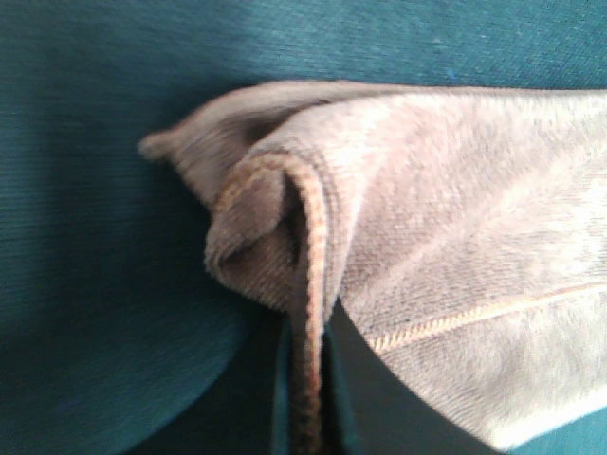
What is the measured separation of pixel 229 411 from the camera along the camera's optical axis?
0.07 metres

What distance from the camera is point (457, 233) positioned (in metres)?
0.15

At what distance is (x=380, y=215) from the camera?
12.9 cm

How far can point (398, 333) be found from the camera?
136mm

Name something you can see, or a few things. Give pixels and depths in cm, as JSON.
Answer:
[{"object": "towel", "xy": [454, 217], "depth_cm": 14.3}]

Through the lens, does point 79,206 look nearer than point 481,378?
Yes

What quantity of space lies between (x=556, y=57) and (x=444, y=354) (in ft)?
0.35

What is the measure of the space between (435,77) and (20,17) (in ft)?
0.35

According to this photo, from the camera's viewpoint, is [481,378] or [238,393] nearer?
[238,393]

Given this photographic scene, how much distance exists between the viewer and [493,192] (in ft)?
0.49

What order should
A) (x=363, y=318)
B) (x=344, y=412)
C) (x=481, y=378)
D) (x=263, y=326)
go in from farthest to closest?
(x=481, y=378) > (x=363, y=318) > (x=263, y=326) > (x=344, y=412)

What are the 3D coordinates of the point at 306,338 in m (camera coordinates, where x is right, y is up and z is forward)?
(0.001, -0.027, 0.094)

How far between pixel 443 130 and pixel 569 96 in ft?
0.19

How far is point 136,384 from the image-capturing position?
0.373 ft

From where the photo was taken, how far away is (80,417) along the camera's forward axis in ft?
0.36

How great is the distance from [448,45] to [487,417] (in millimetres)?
121

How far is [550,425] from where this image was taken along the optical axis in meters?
0.17

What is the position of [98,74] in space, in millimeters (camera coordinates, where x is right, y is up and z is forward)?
(-45, 29, 104)
